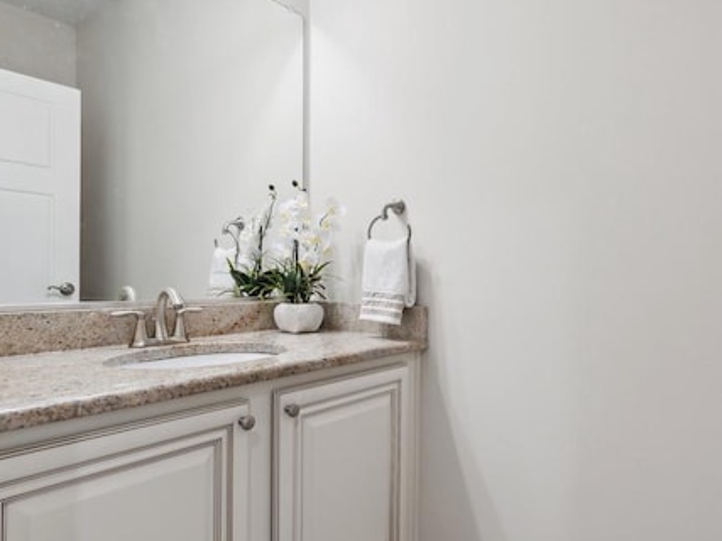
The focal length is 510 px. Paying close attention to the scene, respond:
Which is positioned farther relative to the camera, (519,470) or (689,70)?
(519,470)

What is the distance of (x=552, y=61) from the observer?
1296 millimetres

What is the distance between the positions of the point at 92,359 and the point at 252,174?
2.65 ft

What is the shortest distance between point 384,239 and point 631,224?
2.52 feet

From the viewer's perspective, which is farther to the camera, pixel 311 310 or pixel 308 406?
pixel 311 310

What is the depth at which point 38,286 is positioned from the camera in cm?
138

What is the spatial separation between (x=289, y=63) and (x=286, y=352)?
3.60 feet

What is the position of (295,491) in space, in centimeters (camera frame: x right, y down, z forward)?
(-15, 52, 122)

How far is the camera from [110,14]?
1.52 metres

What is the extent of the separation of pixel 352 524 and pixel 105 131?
1.25 meters

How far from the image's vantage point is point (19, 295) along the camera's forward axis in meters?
1.35

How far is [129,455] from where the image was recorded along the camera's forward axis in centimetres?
97

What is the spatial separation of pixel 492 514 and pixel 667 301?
0.78 m

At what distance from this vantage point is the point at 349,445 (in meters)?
1.36

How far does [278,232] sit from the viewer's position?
186cm

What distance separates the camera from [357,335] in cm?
169

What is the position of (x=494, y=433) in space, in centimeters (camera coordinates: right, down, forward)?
(39, 47, 141)

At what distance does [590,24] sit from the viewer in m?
1.23

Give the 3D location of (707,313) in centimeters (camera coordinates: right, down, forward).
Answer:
(77, 10, 104)

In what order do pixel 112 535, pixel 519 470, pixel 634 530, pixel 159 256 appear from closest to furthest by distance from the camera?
pixel 112 535, pixel 634 530, pixel 519 470, pixel 159 256

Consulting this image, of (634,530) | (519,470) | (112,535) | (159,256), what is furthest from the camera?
(159,256)

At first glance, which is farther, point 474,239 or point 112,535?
point 474,239

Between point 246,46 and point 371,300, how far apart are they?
3.24ft
